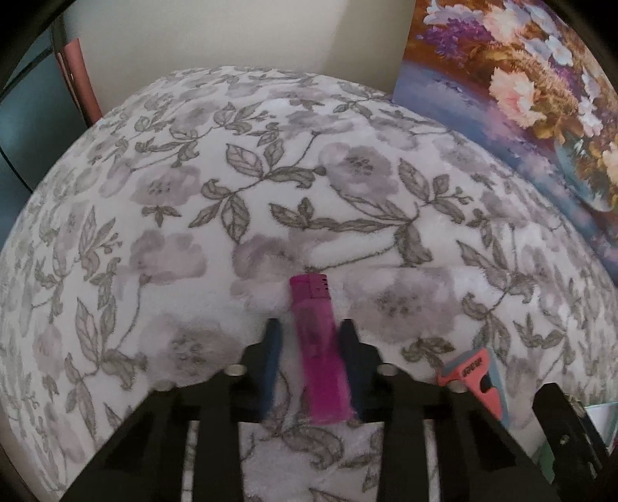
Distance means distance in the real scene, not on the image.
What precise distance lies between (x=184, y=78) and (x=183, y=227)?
38.6 centimetres

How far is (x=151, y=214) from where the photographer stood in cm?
15.7

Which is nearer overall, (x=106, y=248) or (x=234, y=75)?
(x=106, y=248)

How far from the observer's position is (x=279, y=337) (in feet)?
0.360

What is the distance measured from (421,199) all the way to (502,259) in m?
0.088

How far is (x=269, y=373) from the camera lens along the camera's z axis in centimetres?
8.3

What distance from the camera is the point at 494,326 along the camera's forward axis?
126mm

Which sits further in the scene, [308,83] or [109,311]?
[308,83]

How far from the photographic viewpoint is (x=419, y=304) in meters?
0.133

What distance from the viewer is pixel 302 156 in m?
0.186

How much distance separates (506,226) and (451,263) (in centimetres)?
9.4

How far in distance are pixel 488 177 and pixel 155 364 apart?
0.340 meters

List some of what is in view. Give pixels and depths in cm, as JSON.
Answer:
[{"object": "floral blanket", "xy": [270, 173], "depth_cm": 17.6}, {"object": "pink lighter", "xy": [317, 343], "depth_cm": 11.3}]

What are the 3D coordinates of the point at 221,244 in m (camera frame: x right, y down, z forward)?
(-0.056, -0.014, 0.147)

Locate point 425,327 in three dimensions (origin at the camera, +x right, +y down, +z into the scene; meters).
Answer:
(0.071, 0.038, 0.128)

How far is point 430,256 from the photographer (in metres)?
0.147

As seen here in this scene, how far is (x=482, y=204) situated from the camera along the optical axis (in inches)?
6.84

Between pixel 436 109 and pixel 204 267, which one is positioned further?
pixel 436 109
